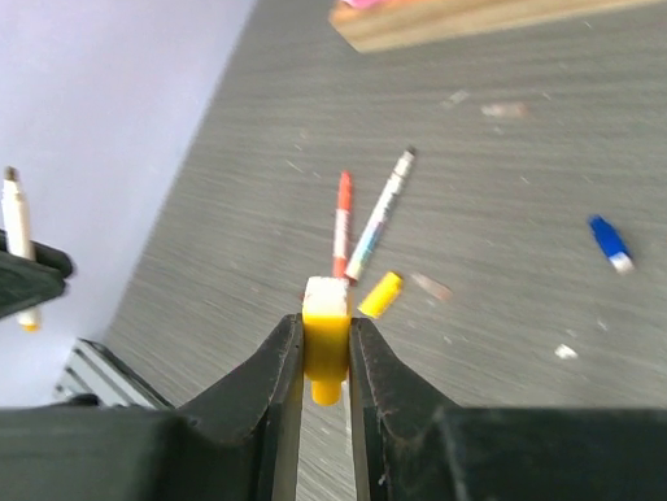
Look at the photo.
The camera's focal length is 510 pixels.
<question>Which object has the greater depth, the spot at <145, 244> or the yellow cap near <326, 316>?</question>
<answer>The spot at <145, 244>.</answer>
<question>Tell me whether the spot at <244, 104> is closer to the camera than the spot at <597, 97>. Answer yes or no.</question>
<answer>No.</answer>
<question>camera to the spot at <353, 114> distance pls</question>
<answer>53.1 cm.</answer>
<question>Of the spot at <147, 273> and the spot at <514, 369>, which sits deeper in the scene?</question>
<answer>The spot at <147, 273>.</answer>
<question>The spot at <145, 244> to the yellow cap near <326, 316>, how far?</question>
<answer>65.0 cm.</answer>
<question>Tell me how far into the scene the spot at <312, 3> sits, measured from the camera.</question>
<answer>66.8 cm.</answer>
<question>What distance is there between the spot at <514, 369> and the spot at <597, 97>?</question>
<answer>20.2 cm.</answer>
